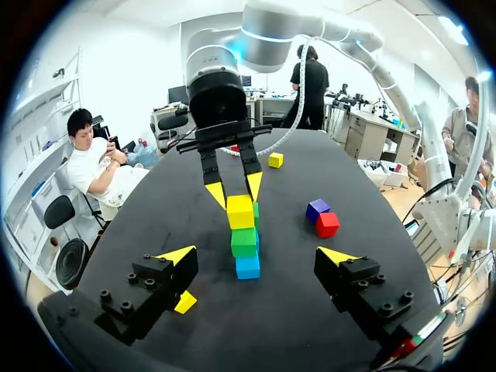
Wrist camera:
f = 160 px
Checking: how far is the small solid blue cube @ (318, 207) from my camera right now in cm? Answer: 27 centimetres
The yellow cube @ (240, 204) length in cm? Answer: 4 centimetres
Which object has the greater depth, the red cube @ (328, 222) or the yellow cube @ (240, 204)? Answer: the red cube
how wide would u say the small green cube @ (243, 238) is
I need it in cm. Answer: 3 centimetres
